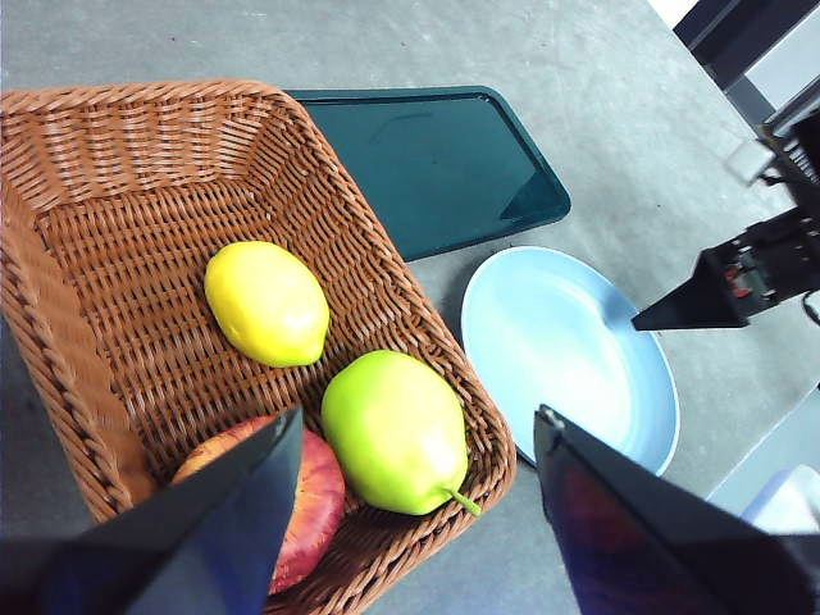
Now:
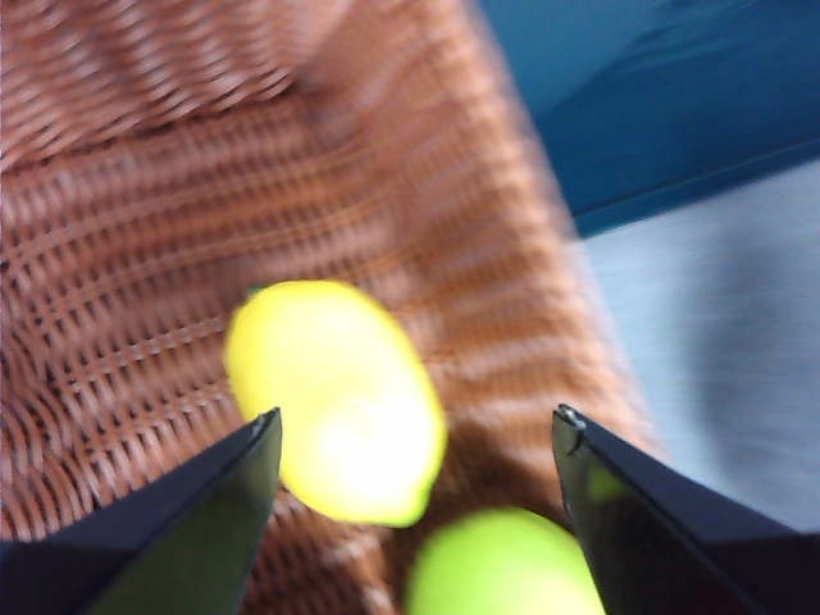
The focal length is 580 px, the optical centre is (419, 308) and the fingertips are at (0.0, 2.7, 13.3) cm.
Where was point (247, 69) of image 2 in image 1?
[191, 168]
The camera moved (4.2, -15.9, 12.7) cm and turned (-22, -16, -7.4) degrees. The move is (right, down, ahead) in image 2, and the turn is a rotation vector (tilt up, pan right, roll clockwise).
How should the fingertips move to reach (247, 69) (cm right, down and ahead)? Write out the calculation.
Same point in image 1: (191, 168)
Lens distortion: small
With the camera's turn undone = (191, 168) rotated by (22, 16, 7.4) degrees = (377, -110)
Parallax in y = -110 - 69 = -179 px
Pixels from centre = -110 - 308 = -418 px
Depth = (focal length · move down - pixels from centre · move ahead) / parallax = (580 · (-15.9) - (-418) · 12.7) / (-179) = (-9222 - (-5308.6)) / (-179) = -3913.4 / (-179) = 21.9 cm
Right of the camera = (x - centre x) · depth / focal length = (247 - 419) · 21.9 / 580 = -6.5 cm
Down from the camera = (y - centre y) · depth / focal length = (69 - 308) · 21.9 / 580 = -9.0 cm
From the fingertips = (right, down, depth) - fingertips = (-6.5, -9.0, 21.9) - (0.0, 2.7, 13.3) = (-6.5, -11.7, 8.6) cm
Would the fingertips close on that exact spot? no
